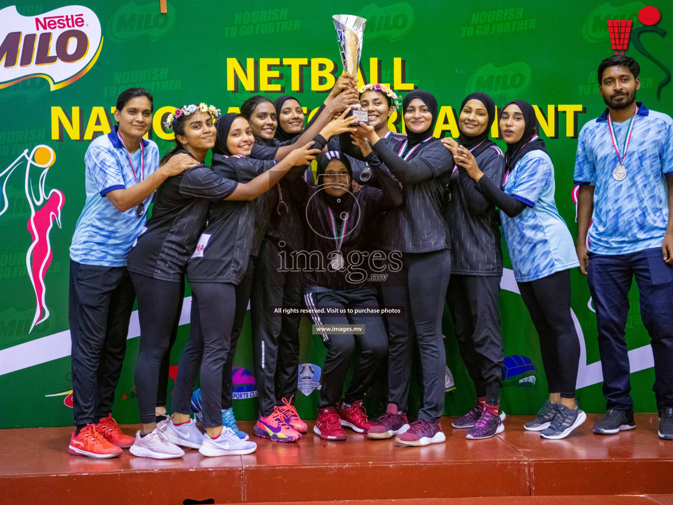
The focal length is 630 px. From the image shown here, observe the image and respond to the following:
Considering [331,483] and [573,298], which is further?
[573,298]

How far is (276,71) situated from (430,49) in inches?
38.7

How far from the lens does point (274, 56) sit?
3911 millimetres

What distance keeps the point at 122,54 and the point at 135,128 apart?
35.4 inches

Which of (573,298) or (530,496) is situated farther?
(573,298)

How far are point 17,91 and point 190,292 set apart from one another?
1.59 meters

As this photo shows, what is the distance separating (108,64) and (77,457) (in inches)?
89.7

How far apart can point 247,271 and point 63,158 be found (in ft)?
4.79

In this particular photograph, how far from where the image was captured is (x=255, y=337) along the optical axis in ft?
11.3

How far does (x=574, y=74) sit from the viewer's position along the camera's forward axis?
3990mm

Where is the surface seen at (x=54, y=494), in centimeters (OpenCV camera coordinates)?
(-127, 109, 284)

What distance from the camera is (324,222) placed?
11.3ft

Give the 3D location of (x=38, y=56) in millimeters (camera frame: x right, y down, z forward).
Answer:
(-1798, -1180, 3803)

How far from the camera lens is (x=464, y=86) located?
397cm

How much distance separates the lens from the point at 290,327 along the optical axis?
11.6 feet

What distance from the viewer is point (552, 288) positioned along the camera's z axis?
3.36 m

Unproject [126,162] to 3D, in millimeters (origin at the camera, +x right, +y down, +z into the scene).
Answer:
(-1091, -470, 3271)

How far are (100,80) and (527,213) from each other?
2.64m

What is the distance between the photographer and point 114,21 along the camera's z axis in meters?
3.85

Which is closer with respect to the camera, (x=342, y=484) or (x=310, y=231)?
(x=342, y=484)

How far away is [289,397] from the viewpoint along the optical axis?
3.55m
